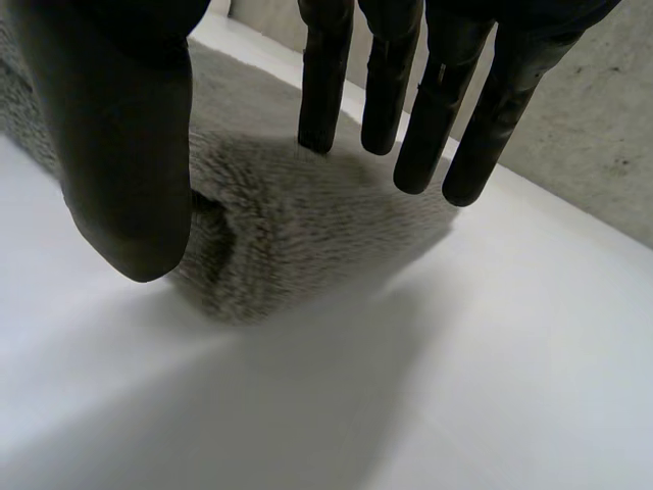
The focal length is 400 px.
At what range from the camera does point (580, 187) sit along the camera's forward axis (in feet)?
1.80

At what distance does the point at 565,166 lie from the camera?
0.55 meters

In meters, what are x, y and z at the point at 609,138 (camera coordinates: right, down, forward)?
(0.374, -0.135, 0.519)

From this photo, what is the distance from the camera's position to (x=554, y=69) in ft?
1.75

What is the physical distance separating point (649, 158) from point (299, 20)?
0.59m

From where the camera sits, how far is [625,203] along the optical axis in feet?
1.72

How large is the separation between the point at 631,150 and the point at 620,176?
0.03m

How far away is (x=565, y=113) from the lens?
538mm

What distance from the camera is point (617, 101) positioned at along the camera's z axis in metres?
0.51

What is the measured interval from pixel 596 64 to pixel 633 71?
0.134 feet

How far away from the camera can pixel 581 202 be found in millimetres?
553

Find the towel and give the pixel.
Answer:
(274, 225)

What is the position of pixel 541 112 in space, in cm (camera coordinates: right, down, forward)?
(30.3, -17.9, 55.4)

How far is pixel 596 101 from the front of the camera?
517 mm

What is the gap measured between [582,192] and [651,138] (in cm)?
9.6
